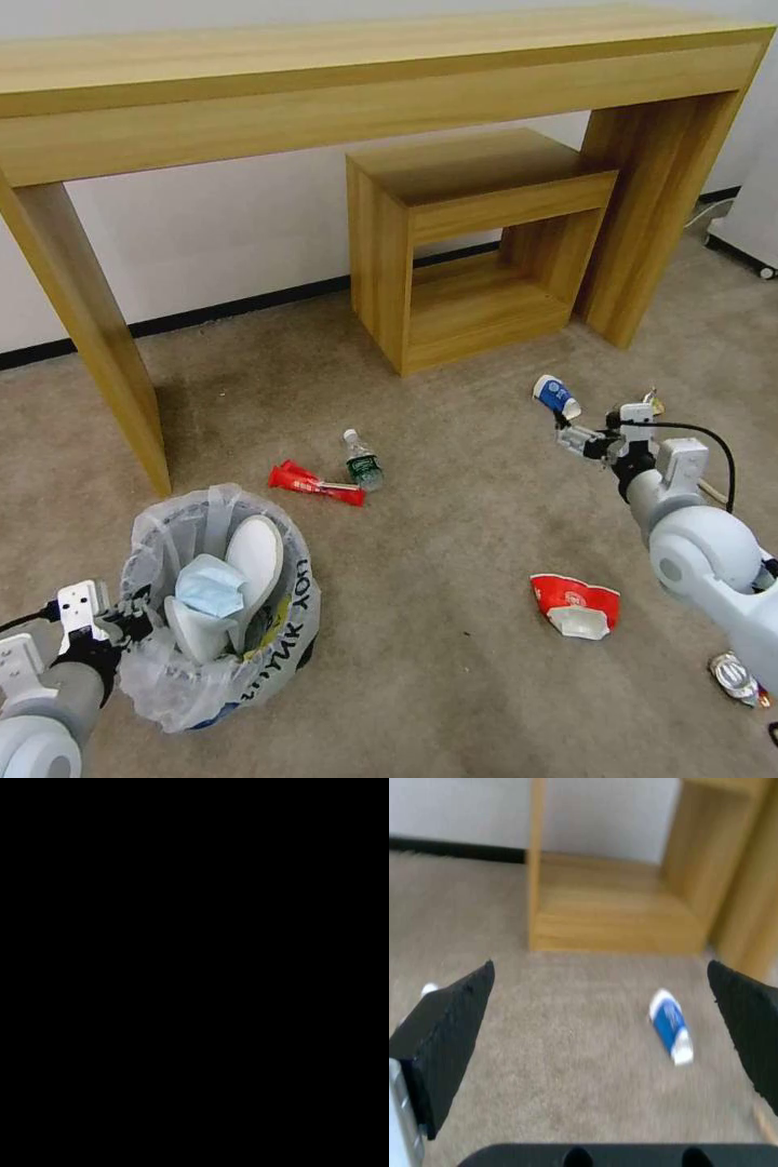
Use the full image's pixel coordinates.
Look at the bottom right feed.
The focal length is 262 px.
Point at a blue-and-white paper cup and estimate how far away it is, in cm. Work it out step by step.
Position in the image: (671, 1032)
Edges: (656, 1032), (685, 1022)
Size in the image = √((685 - 656)² + (1032 - 1022)²) = 31 px
Physical size ≈ 6.9 cm
Depth = focal length × physical size / size in the image = 262 × 6.9 / 31 = 58.3 cm
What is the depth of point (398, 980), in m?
0.611
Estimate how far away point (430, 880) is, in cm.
93.1
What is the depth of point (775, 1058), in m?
0.084
